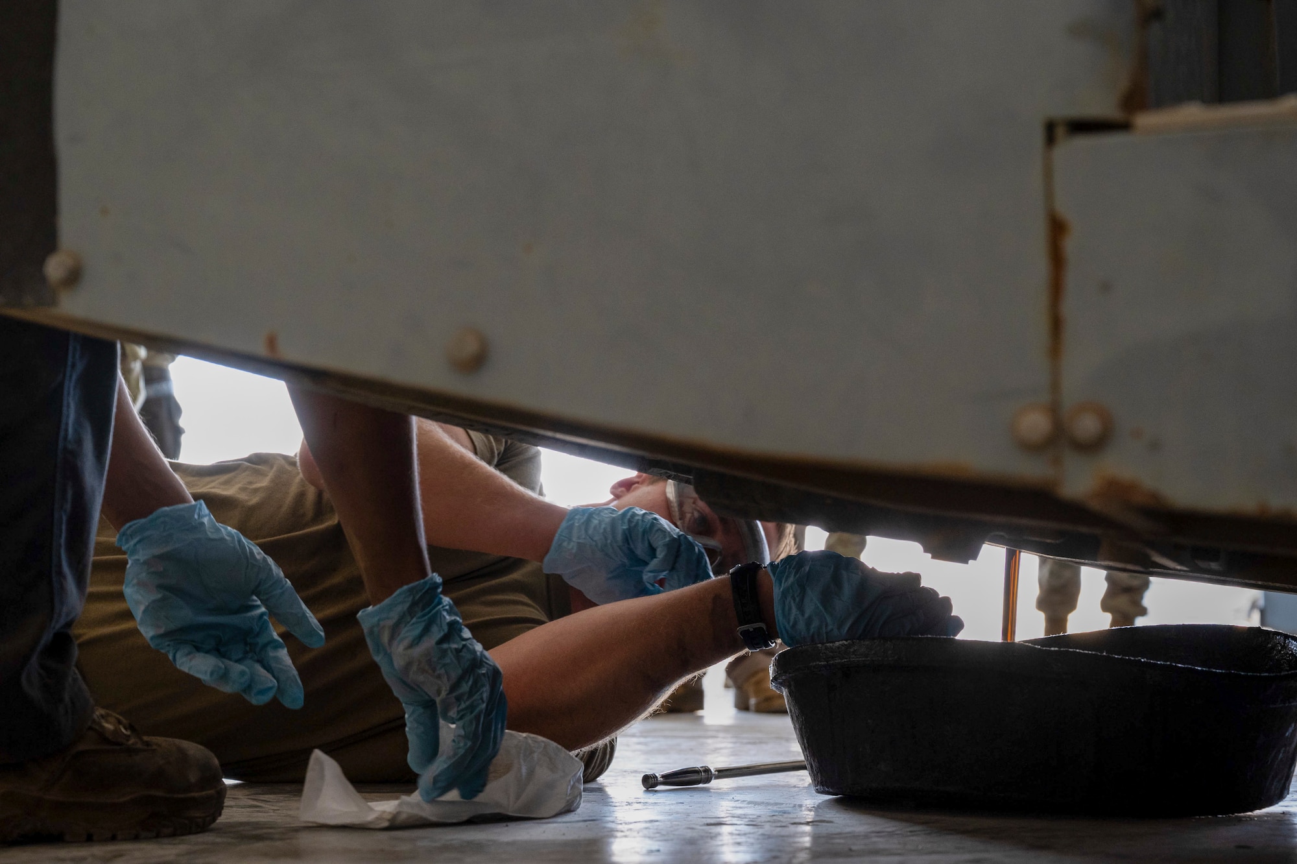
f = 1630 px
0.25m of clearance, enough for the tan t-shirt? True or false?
false

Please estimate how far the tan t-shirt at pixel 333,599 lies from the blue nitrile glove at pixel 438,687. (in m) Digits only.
0.47

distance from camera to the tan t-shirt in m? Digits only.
1.78

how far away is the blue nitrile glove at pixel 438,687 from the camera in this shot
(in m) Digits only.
1.34

